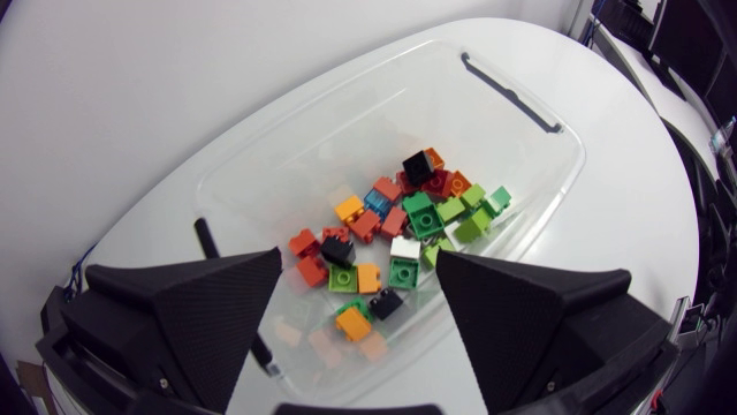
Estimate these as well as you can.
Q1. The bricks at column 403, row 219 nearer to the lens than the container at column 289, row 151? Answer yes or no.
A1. No.

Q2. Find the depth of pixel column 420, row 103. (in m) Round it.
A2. 0.28 m.

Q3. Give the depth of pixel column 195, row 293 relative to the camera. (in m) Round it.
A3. 0.05 m.

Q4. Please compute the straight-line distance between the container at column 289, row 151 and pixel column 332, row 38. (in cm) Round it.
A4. 34 cm.

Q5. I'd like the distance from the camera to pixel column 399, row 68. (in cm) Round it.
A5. 23 cm.

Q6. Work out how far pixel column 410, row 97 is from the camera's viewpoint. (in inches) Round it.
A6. 10 in.

